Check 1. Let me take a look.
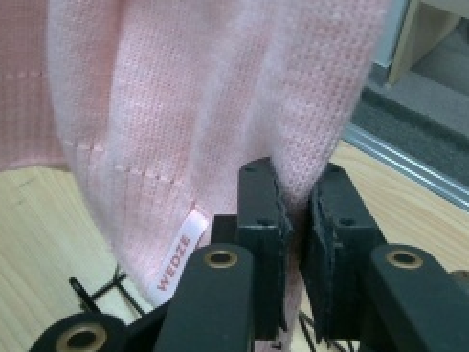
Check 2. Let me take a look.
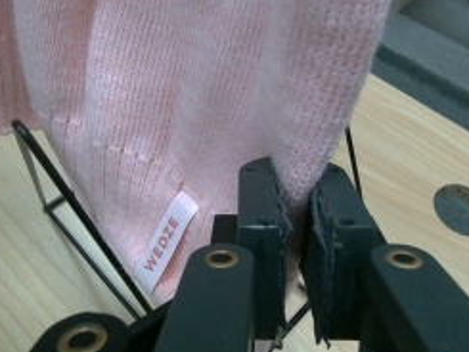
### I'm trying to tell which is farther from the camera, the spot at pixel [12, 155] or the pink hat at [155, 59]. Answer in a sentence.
Looking at the spot at pixel [12, 155] and the pink hat at [155, 59], the one further back is the spot at pixel [12, 155].

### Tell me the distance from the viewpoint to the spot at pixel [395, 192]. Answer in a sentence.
The distance from the camera to the spot at pixel [395, 192] is 34.1cm.

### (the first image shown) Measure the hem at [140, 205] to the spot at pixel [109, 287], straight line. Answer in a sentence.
Going straight from the hem at [140, 205] to the spot at pixel [109, 287] covers 22.6cm.

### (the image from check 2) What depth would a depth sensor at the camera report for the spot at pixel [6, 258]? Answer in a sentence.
From the lens, the spot at pixel [6, 258] is about 30.1cm away.

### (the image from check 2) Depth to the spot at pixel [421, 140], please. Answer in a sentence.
The estimated depth of the spot at pixel [421, 140] from the camera is 37.3cm.

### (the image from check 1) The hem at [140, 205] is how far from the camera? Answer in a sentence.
The camera sees the hem at [140, 205] at a depth of 17.1cm.

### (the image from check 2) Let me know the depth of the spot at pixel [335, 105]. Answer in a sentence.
Relative to the camera, the spot at pixel [335, 105] sits at a depth of 8.4cm.

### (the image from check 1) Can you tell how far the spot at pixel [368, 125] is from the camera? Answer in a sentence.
Along the camera's viewing axis, the spot at pixel [368, 125] is 133.5cm out.

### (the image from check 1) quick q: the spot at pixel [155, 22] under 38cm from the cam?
Yes.

